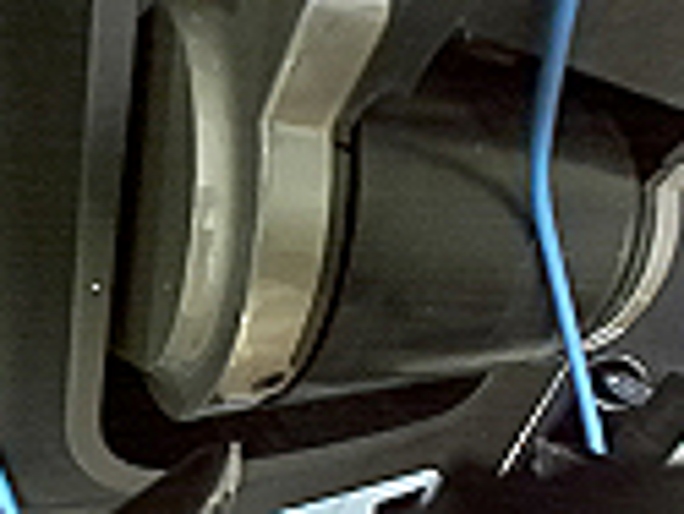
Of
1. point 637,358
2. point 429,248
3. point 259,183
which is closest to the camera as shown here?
point 259,183

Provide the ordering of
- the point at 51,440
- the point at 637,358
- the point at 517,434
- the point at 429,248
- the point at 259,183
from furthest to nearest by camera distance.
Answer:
the point at 637,358 → the point at 517,434 → the point at 51,440 → the point at 429,248 → the point at 259,183

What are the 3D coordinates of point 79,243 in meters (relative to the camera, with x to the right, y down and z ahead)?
(-0.072, -0.004, 0.129)

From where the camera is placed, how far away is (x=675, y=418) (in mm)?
984

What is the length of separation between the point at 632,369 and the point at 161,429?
1.229 m

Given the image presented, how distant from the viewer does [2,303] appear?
14.4 cm

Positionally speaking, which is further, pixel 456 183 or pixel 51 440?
pixel 51 440

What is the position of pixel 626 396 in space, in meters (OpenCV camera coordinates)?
(0.614, 0.304, 1.107)

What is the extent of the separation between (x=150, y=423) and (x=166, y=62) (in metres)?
0.133

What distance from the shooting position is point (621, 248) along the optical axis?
16.6 cm

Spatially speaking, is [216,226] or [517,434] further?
[517,434]

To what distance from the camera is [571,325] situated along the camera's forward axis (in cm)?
15.5

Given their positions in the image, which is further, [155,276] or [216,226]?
[155,276]

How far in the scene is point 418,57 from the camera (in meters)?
0.096

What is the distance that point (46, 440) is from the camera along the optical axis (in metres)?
0.163

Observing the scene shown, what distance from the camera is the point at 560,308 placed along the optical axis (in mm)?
152

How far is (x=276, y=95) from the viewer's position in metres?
0.090

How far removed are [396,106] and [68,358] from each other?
0.383 ft

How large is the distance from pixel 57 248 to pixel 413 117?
0.355 ft

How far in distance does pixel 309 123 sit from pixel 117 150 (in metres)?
0.060

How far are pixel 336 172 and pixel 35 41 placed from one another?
95 mm

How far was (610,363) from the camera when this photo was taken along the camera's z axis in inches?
46.60

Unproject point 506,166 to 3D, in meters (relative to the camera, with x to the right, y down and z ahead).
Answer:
(0.042, -0.023, 0.132)
